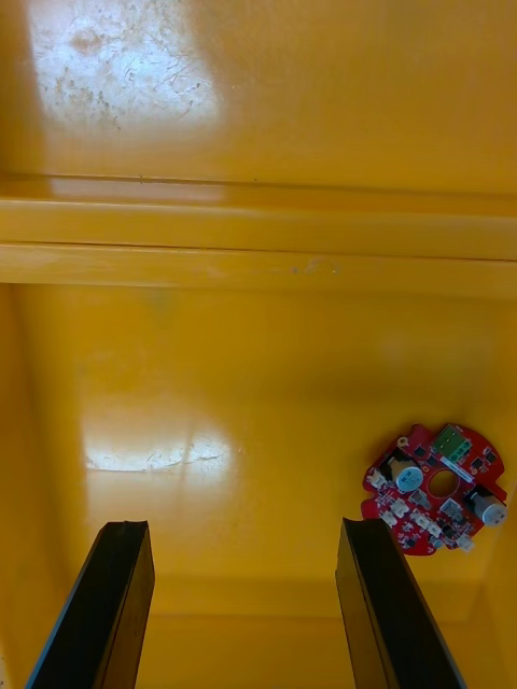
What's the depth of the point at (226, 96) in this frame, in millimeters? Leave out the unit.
189

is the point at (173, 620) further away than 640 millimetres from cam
nope

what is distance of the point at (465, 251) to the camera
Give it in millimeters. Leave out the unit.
150

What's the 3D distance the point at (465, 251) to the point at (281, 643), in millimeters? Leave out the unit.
305

